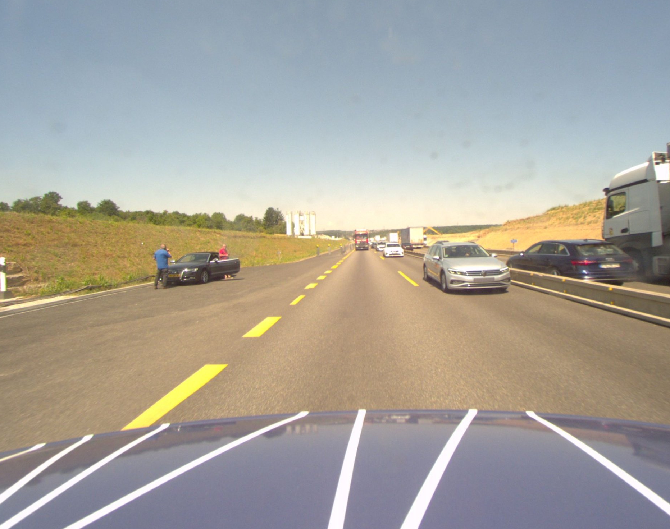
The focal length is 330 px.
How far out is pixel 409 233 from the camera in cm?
5938

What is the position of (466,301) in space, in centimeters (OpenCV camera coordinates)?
(350, 97, 840)

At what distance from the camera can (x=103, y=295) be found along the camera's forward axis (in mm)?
12810

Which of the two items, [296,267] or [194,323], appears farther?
[296,267]

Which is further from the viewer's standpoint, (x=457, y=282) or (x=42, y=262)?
(x=42, y=262)

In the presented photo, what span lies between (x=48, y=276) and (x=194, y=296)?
6.19 meters

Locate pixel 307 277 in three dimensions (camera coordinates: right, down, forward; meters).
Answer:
(-1.26, 0.62, 16.61)

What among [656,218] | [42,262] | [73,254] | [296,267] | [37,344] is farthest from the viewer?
[296,267]

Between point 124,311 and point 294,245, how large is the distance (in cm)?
4443

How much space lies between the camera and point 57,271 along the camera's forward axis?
13.9m

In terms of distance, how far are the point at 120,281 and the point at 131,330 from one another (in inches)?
378

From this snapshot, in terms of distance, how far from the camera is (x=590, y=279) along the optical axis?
7437 mm

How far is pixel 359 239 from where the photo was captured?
59882mm

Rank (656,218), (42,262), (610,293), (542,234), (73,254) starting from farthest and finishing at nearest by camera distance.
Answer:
1. (542,234)
2. (73,254)
3. (42,262)
4. (656,218)
5. (610,293)

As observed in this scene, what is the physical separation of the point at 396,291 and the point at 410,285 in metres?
1.53

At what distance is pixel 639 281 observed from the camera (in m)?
6.92

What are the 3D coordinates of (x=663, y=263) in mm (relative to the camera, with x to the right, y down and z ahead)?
(9436, -29, 8571)

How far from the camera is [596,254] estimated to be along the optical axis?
7.37 metres

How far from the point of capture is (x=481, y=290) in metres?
10.0

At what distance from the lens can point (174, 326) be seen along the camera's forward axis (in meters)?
7.50

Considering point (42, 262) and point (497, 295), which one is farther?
point (42, 262)

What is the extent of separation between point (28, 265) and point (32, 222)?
4098mm

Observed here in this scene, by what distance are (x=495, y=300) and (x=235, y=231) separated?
33.6 m
